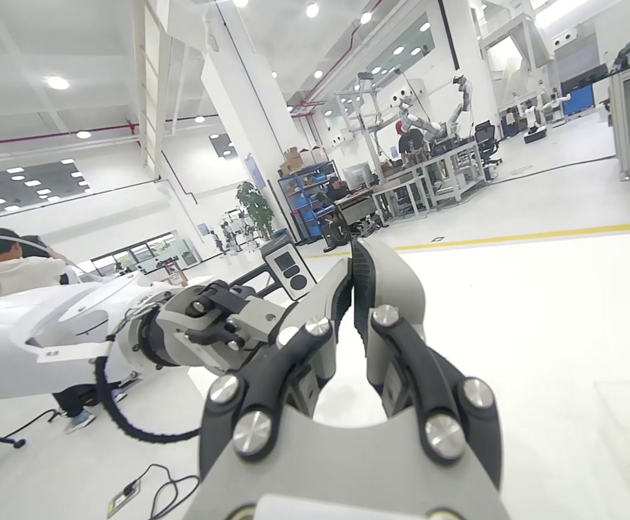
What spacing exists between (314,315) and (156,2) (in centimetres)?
563.3

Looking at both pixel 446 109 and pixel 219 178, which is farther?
pixel 219 178

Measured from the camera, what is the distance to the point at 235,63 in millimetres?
4453

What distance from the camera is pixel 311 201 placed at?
5.016 metres

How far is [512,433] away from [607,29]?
7795mm

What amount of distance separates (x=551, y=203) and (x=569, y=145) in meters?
2.763

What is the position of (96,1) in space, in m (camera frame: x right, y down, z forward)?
(-3.244, -3.912, 4.238)

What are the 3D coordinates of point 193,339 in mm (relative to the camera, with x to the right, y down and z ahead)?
(-99, 66, 230)

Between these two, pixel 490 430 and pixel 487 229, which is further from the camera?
pixel 487 229

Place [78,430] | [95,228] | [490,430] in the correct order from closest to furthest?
[490,430] → [78,430] → [95,228]

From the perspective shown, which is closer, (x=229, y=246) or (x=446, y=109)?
(x=446, y=109)

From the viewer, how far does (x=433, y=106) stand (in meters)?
5.515

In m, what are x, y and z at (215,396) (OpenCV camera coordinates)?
(-0.028, 0.040, 0.079)

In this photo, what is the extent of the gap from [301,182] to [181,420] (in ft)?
13.263

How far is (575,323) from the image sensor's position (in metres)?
0.255

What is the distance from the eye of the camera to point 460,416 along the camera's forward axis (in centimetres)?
6.5

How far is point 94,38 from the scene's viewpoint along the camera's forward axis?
190.48 inches

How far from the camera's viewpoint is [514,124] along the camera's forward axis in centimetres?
520.8

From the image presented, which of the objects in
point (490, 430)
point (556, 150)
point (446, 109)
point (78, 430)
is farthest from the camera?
point (446, 109)

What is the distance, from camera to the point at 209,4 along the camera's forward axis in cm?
398.3

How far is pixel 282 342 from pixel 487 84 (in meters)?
7.296

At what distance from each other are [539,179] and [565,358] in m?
4.142

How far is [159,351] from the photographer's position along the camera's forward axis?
293 millimetres
